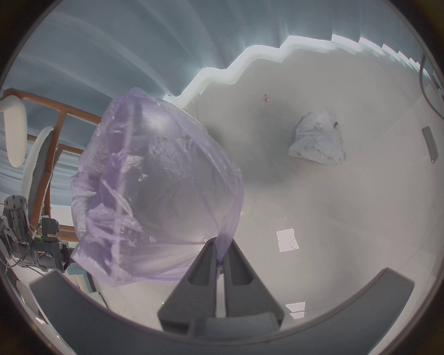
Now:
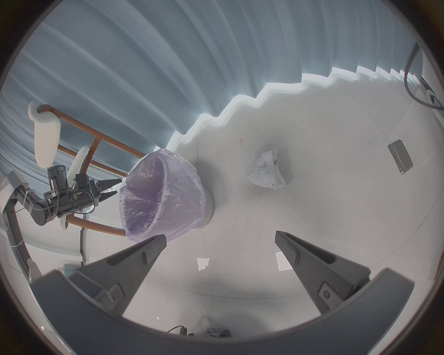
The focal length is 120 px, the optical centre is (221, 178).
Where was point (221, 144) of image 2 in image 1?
[234, 102]
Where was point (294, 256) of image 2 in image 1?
on the gripper
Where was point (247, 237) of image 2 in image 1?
[288, 240]
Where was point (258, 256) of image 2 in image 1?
[303, 265]
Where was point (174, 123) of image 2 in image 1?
[164, 78]
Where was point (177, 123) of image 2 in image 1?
[168, 79]
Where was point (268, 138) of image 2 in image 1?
[304, 95]
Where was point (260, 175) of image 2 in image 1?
[317, 143]
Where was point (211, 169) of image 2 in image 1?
[221, 138]
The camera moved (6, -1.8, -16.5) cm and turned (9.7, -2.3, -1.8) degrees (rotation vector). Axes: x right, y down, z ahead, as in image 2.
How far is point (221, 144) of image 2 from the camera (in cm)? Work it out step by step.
Match in image 1: (234, 102)
Lens distortion: too large to triangulate
Depth ≈ 52.5 cm
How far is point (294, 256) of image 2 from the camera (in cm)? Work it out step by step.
Match in image 1: it moves with the camera, so can't triangulate
Depth ≈ 6.4 cm
